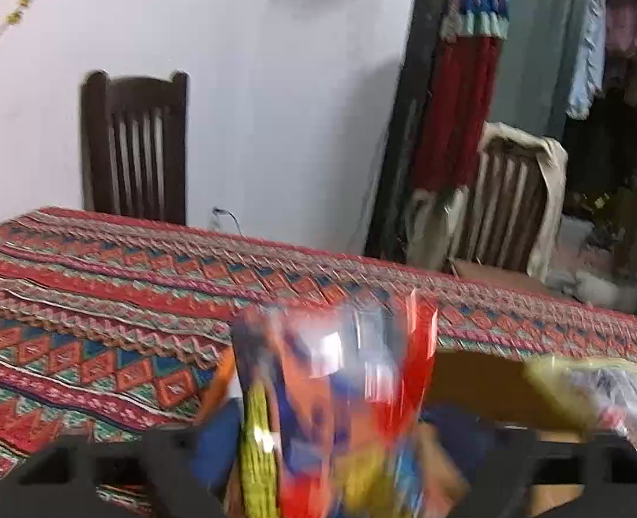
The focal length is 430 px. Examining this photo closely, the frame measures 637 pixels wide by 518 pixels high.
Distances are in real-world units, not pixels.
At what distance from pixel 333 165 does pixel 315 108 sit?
25.9cm

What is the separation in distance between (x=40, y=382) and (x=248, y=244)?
1.169 ft

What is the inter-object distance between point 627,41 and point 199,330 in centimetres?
305.6

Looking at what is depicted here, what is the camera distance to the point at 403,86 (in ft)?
5.21

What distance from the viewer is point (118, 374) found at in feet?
1.03

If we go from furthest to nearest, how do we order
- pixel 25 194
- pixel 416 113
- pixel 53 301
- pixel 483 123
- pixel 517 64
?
pixel 517 64 → pixel 416 113 → pixel 483 123 → pixel 25 194 → pixel 53 301

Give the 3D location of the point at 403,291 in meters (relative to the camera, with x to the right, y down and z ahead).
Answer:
(0.107, 0.040, 0.539)

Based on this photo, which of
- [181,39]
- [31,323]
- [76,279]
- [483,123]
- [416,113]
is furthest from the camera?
[416,113]

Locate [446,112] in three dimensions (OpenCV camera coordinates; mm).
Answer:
(416, -490, 1342)

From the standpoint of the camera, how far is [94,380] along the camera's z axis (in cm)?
30.0

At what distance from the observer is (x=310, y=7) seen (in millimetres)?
1601

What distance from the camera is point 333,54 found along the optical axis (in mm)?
1679

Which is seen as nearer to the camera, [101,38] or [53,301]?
[53,301]

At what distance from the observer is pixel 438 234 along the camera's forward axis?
150.7 cm

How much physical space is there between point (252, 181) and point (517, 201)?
1107 mm

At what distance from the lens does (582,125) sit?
9.411ft

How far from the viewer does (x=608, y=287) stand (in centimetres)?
267.4

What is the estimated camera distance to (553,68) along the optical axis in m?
1.67

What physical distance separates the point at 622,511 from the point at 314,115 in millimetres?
1847

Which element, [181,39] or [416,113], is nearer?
[181,39]

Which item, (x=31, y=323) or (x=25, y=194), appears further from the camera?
(x=25, y=194)

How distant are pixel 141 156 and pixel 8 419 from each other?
0.77 m

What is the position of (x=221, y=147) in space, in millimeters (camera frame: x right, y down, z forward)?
(-350, -403, 1506)
